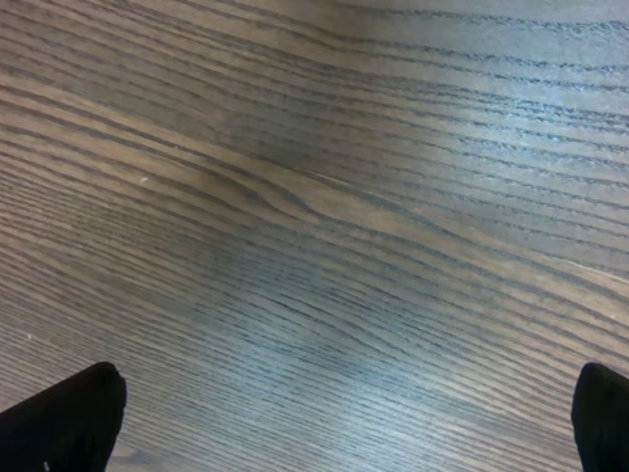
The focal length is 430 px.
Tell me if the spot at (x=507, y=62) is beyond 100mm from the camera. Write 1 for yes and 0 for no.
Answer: 1
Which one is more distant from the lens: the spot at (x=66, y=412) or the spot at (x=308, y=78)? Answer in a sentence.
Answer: Of the pair the spot at (x=66, y=412) and the spot at (x=308, y=78), the one farther out is the spot at (x=308, y=78).
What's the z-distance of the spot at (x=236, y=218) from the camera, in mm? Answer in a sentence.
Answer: From where the picture was taken, the spot at (x=236, y=218) is about 179mm away.
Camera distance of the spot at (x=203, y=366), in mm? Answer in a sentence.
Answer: The camera depth at the spot at (x=203, y=366) is 201mm.
